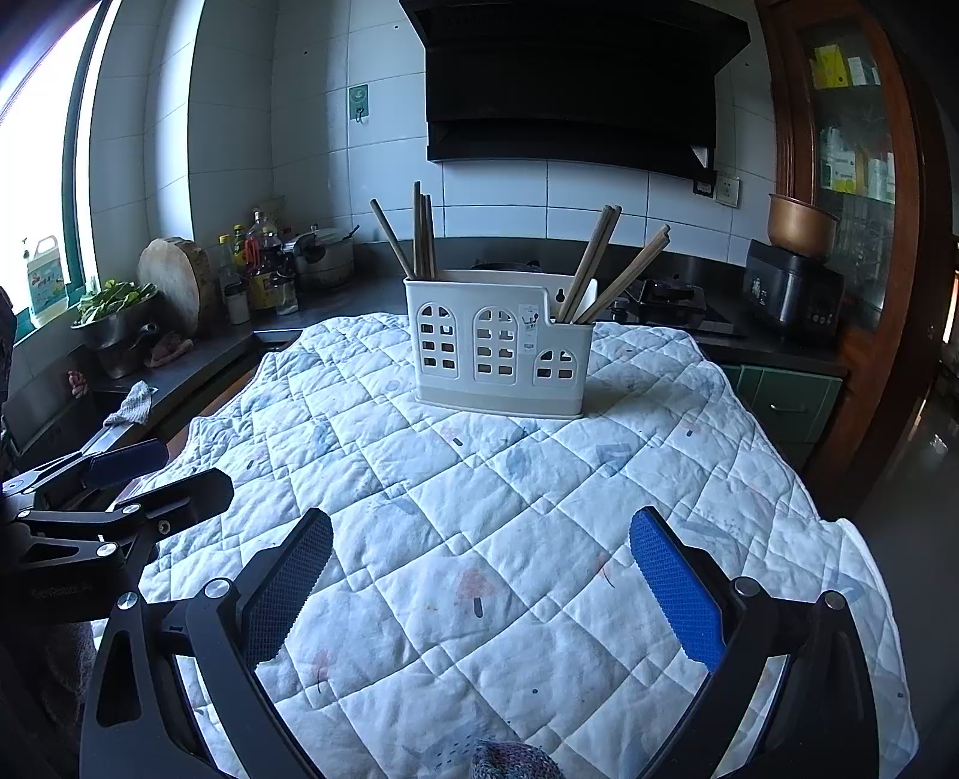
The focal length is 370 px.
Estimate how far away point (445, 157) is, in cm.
91.9
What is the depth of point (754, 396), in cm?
69.0
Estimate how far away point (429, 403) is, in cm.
42.5
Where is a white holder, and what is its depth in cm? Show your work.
Position in the image: (491, 350)
Edge pixels: (411, 337), (590, 348)
Size in the image = sqrt((590 - 411)^2 + (348 - 337)^2) = 179 px
True size ≈ 18.7 cm
Distance from the camera = focal length * true size / size in the image = 370 * 18.7 / 179 = 38.7 cm
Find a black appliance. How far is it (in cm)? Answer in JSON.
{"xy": [774, 269], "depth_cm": 67.0}
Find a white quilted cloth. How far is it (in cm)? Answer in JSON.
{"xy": [461, 515], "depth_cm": 28.3}
